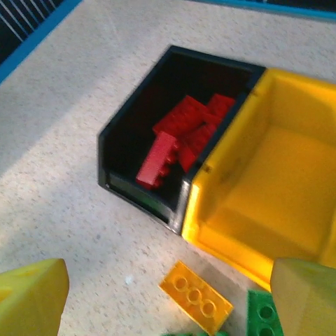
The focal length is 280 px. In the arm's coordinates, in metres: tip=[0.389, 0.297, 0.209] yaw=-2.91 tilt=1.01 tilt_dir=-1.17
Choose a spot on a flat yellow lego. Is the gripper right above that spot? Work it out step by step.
Flat yellow lego: pixel (194, 298)
Spot straight below the gripper: (220, 306)
Offset right in the image ≈ -0.022 m
Offset up in the image ≈ 0.007 m
Image right, in the arm's axes = (cos(yaw), sin(yaw)) = (cos(-2.91), sin(-2.91)) = (-0.973, -0.230)
Image up, in the arm's axes = (-sin(yaw), cos(yaw)) = (0.230, -0.973)
Move = offset right × image right + offset up × image up = -0.022 × (-0.973, -0.230) + 0.007 × (0.230, -0.973) = (0.023, -0.002) m
Goal = tip + move = (0.389, 0.297) + (0.023, -0.002) = (0.412, 0.295) m
Distance to move = √(0.023² + (-0.002)²) = 0.023 m
Lined up (within 0.02 m)? 0.023 ≥ 0.02, so no
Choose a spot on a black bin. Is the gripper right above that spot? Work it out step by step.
Black bin: pixel (128, 150)
Spot straight below the gripper: (220, 306)
Offset right in the image ≈ -0.089 m
Offset up in the image ≈ 0.168 m
Image right, in the arm's axes = (cos(yaw), sin(yaw)) = (cos(-2.91), sin(-2.91)) = (-0.973, -0.230)
Image up, in the arm's axes = (-sin(yaw), cos(yaw)) = (0.230, -0.973)
Move = offset right × image right + offset up × image up = -0.089 × (-0.973, -0.230) + 0.168 × (0.230, -0.973) = (0.125, -0.143) m
Goal = tip + move = (0.389, 0.297) + (0.125, -0.143) = (0.514, 0.154) m
Distance to move = √(0.125² + (-0.143)²) = 0.190 m
Lined up (within 0.02 m)? 0.190 ≥ 0.02, so no
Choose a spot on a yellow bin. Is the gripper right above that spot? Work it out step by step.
Yellow bin: pixel (290, 183)
Spot straight below the gripper: (220, 306)
Offset right in the image ≈ 0.083 m
Offset up in the image ≈ 0.115 m
Image right, in the arm's axes = (cos(yaw), sin(yaw)) = (cos(-2.91), sin(-2.91)) = (-0.973, -0.230)
Image up, in the arm's axes = (-sin(yaw), cos(yaw)) = (0.230, -0.973)
Move = offset right × image right + offset up × image up = 0.083 × (-0.973, -0.230) + 0.115 × (0.230, -0.973) = (-0.054, -0.131) m
Goal = tip + move = (0.389, 0.297) + (-0.054, -0.131) = (0.335, 0.166) m
Distance to move = √((-0.054)² + (-0.131)²) = 0.142 m
Lined up (within 0.02 m)? 0.142 ≥ 0.02, so no
